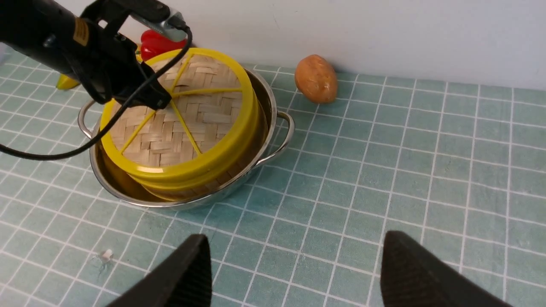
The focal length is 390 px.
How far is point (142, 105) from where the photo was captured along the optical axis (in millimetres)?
512

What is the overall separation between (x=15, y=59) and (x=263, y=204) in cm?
71.6

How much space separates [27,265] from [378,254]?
49.6 centimetres

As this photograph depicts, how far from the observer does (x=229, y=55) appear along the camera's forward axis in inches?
28.98

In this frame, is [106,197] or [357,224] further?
[106,197]

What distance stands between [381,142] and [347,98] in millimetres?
105

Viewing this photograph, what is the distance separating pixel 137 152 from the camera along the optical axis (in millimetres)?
529

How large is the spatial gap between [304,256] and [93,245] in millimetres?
307

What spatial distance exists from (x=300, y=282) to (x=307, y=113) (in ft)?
0.911

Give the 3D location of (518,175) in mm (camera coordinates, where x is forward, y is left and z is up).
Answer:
(519, -316, -20)

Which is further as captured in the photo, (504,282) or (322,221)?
(322,221)

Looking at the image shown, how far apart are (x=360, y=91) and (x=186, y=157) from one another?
31.4 centimetres

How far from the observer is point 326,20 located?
604 mm

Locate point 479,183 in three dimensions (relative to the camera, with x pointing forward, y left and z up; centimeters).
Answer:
(52.1, -26.5, -3.1)

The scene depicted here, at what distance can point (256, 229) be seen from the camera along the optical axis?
1.758 feet

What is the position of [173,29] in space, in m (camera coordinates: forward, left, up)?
(0.444, 0.123, 0.150)

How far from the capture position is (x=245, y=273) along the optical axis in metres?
0.503

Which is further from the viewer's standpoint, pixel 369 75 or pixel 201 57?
pixel 369 75

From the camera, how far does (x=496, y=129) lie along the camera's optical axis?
0.564 m

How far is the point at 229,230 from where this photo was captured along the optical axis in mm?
540

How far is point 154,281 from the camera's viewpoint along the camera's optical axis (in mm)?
88

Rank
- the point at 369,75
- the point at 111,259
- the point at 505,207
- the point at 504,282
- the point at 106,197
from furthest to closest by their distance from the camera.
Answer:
the point at 369,75, the point at 106,197, the point at 111,259, the point at 505,207, the point at 504,282

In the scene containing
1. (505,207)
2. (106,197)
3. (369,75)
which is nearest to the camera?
(505,207)
